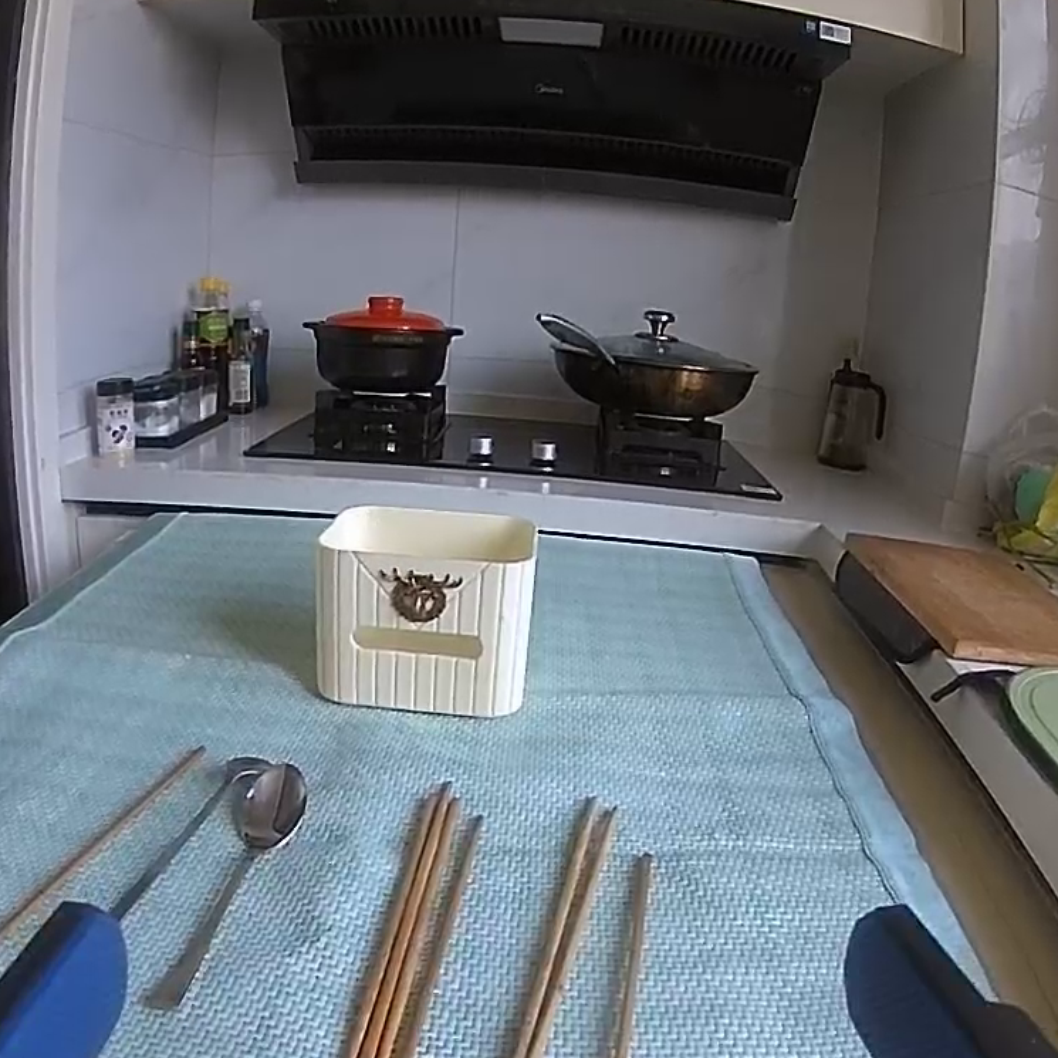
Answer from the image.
Query: What's the camera depth reading for the wooden chopstick near [192, 759] (inches)?
Result: 23.1 inches.
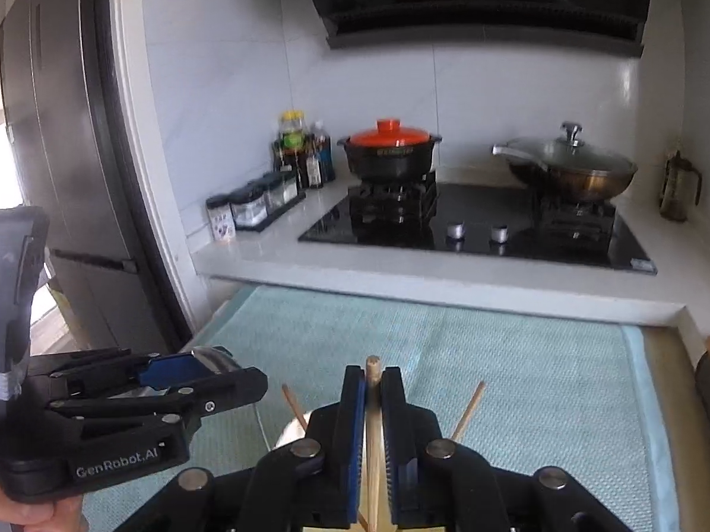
Query: What's the camera depth reading for the red-lidded pot near [391, 151] (inches)?
Result: 30.1 inches.
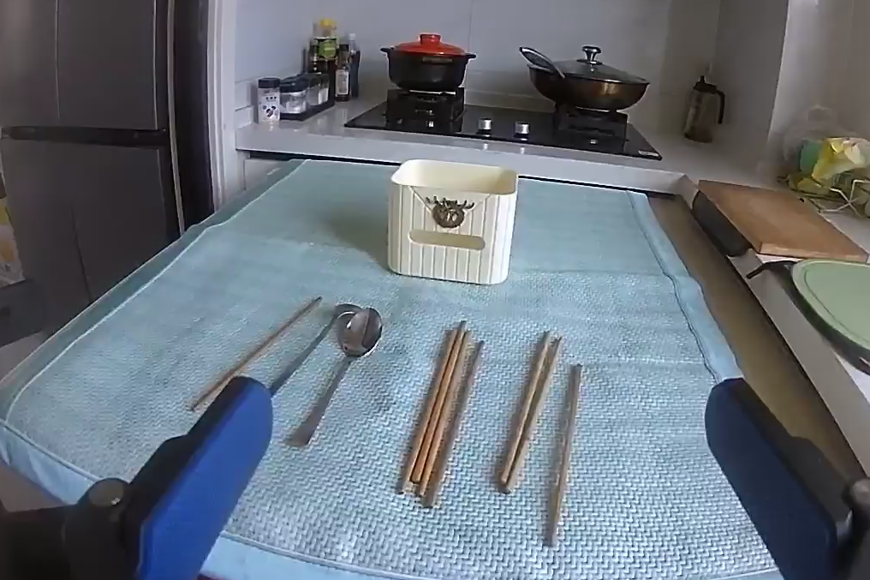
Query: What's the camera depth reading for the wooden chopstick near [573, 390] (inches)?
Result: 19.7 inches.
